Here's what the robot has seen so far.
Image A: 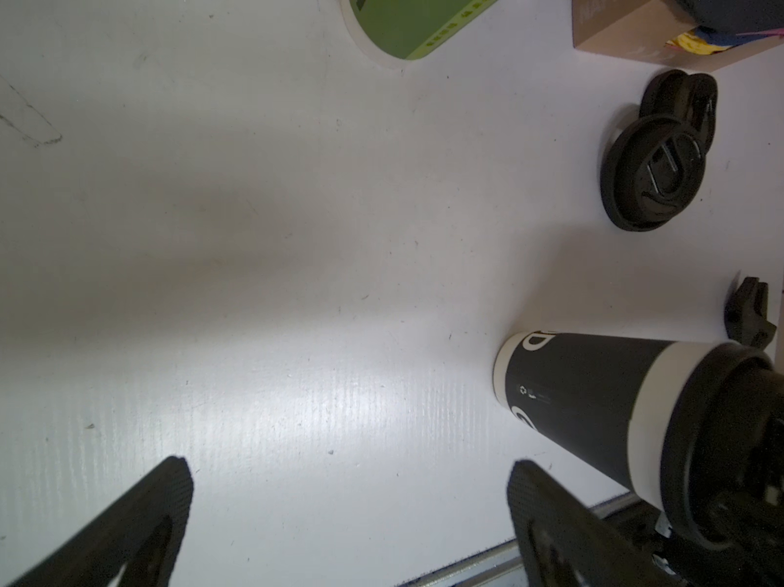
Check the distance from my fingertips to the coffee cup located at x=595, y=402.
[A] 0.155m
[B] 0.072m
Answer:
A
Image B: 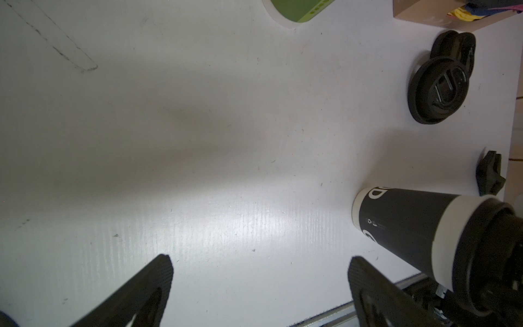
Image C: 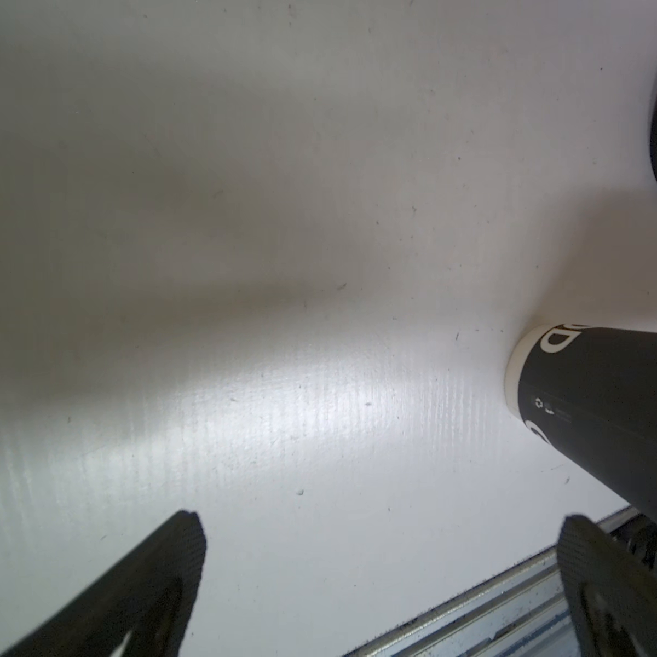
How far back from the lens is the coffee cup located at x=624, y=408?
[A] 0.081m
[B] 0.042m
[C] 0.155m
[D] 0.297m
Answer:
C
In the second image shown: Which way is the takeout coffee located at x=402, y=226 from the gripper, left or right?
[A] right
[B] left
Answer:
A
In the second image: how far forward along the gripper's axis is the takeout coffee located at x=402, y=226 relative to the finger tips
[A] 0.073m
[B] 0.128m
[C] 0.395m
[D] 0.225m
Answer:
A
